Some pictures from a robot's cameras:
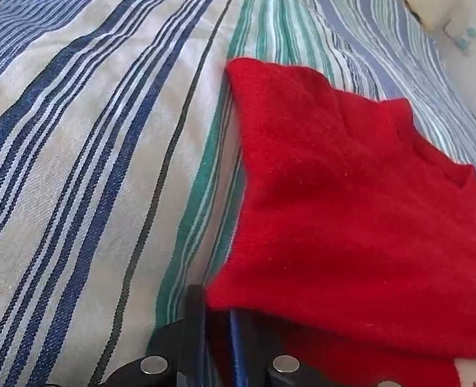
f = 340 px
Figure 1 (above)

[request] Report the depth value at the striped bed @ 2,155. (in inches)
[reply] 3.1 inches
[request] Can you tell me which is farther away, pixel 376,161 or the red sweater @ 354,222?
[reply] Pixel 376,161
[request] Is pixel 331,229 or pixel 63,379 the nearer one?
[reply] Pixel 63,379
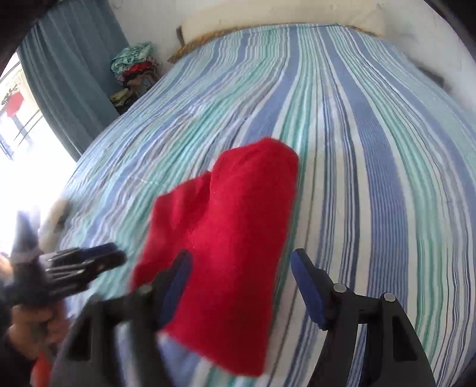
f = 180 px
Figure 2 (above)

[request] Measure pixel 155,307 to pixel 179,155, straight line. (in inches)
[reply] 12.5 inches
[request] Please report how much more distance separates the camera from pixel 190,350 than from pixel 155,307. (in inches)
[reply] 2.9 inches
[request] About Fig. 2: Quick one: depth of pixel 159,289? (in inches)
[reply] 2.8 inches
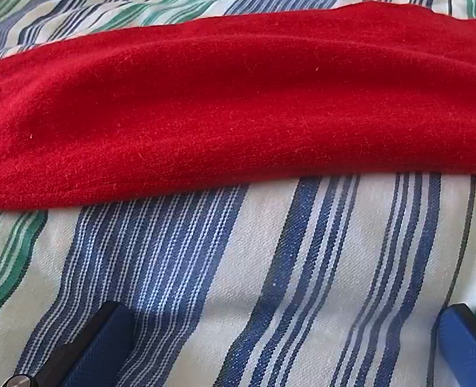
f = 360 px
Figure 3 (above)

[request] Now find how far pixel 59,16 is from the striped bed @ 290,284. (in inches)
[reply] 8.7 inches
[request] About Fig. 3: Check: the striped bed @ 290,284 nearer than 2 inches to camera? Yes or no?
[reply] No
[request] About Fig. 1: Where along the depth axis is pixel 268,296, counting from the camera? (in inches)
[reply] 3.9 inches
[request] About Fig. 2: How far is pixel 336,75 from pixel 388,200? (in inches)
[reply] 19.3 inches
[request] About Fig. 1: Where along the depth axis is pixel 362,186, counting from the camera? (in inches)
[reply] 6.5 inches
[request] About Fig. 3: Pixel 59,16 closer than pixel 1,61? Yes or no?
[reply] No
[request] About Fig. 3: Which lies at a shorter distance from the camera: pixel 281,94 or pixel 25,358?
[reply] Pixel 25,358
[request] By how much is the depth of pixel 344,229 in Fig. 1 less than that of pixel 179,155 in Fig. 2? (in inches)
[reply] 8.0 inches
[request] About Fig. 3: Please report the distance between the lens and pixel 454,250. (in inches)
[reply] 3.6 inches
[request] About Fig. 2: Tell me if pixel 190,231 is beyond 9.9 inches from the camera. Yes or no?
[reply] No
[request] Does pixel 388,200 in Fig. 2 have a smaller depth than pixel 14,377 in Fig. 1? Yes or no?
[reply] No
